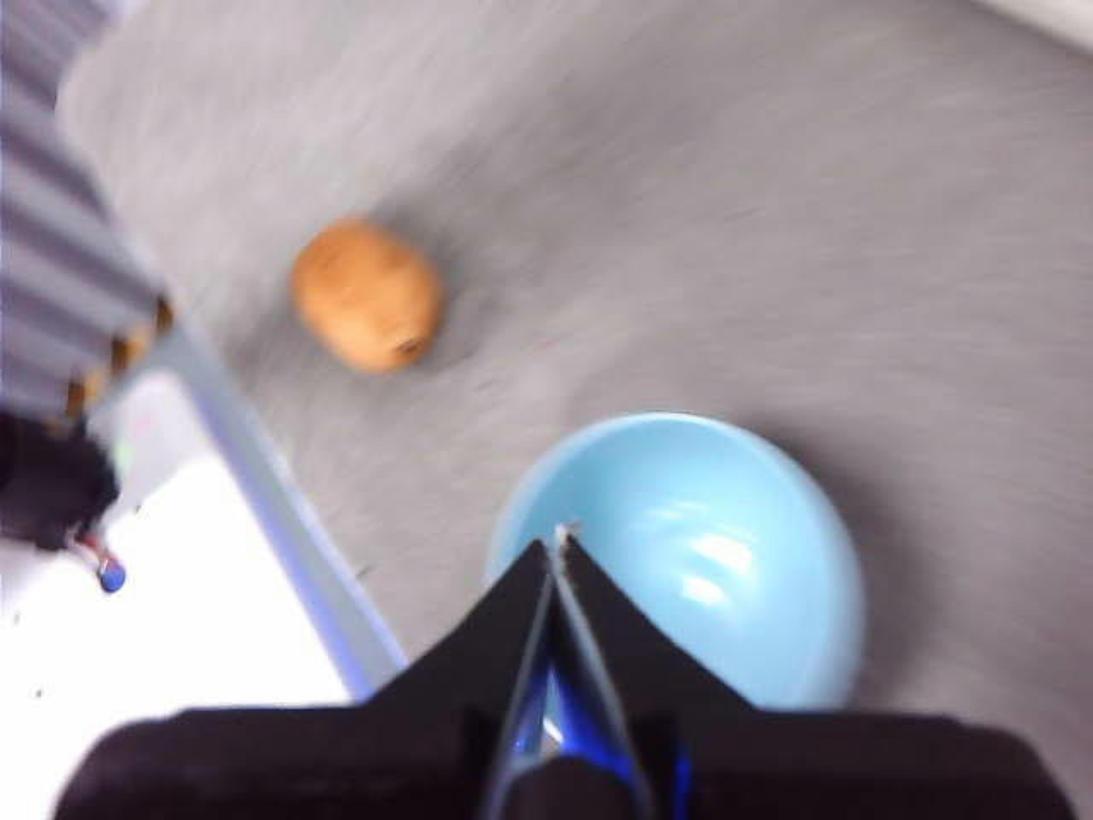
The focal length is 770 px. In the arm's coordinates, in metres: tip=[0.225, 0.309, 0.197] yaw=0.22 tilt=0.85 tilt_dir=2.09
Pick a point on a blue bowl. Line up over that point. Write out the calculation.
Blue bowl: at (719, 537)
Going straight down, the gripper lands at: (712, 671)
Offset right in the picture: about 0.008 m
Offset up in the picture: about 0.050 m
Picture right, in the arm's axes = (cos(yaw), sin(yaw)) = (cos(0.22), sin(0.22)) = (0.976, 0.218)
Picture up, in the arm's axes = (-sin(yaw), cos(yaw)) = (-0.218, 0.976)
Move = offset right * picture right + offset up * picture up = 0.008 * (0.976, 0.218) + 0.050 * (-0.218, 0.976) = (-0.003, 0.051) m
New position = tip + move = (0.225, 0.309) + (-0.003, 0.051) = (0.222, 0.360) m
Length of the move = sqrt((-0.003)^2 + 0.051^2) = 0.051 m
Lined up already (within 0.02 m)? 0.051 >= 0.02, so no
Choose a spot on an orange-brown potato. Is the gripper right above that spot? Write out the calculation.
Orange-brown potato: at (366, 291)
Going straight down, the gripper lands at: (712, 671)
Offset right in the picture: about -0.143 m
Offset up in the picture: about 0.171 m
Picture right, in the arm's axes = (cos(yaw), sin(yaw)) = (cos(0.22), sin(0.22)) = (0.976, 0.218)
Picture up, in the arm's axes = (-sin(yaw), cos(yaw)) = (-0.218, 0.976)
Move = offset right * picture right + offset up * picture up = -0.143 * (0.976, 0.218) + 0.171 * (-0.218, 0.976) = (-0.177, 0.136) m
New position = tip + move = (0.225, 0.309) + (-0.177, 0.136) = (0.048, 0.445) m
Length of the move = sqrt((-0.177)^2 + 0.136^2) = 0.223 m
Lined up (within 0.02 m)? 0.223 >= 0.02, so no
